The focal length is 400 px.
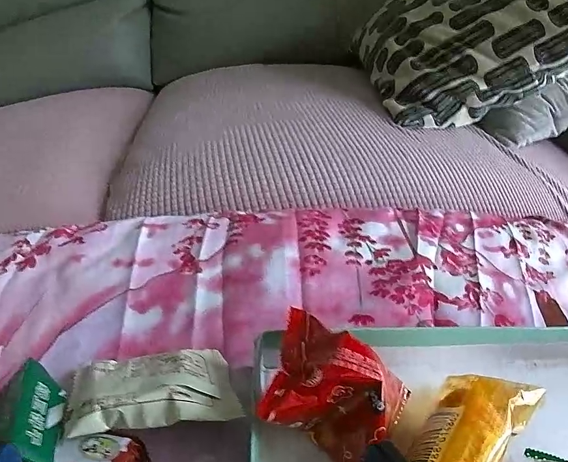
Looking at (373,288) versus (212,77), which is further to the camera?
(212,77)

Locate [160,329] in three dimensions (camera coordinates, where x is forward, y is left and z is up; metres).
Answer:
(0.233, 0.076, -0.060)

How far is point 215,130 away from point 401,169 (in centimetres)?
22.7

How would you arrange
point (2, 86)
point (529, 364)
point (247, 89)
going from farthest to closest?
1. point (2, 86)
2. point (247, 89)
3. point (529, 364)

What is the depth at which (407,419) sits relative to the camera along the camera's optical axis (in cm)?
19.2

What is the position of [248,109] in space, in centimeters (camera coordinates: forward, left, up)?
(54.7, 4.3, 17.2)

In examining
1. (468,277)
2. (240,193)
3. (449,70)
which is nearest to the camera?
(468,277)

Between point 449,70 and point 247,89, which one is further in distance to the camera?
point 247,89

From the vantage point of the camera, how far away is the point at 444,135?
1.608 ft

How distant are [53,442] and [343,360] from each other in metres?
0.137

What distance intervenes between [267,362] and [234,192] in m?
0.220

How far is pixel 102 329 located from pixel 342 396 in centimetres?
15.6

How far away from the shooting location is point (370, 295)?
10.52 inches

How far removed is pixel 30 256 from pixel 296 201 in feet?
0.783

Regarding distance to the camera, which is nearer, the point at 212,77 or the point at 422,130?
the point at 422,130

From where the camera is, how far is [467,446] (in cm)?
13.6

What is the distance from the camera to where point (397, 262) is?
0.980 ft

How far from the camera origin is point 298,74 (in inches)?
27.66

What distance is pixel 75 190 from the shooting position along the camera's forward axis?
0.429m

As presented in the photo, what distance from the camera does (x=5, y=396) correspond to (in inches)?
6.23

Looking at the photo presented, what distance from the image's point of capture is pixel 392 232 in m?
0.331

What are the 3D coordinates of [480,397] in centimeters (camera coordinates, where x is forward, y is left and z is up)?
(15.6, -9.4, -6.7)

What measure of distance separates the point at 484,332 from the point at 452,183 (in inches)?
9.22
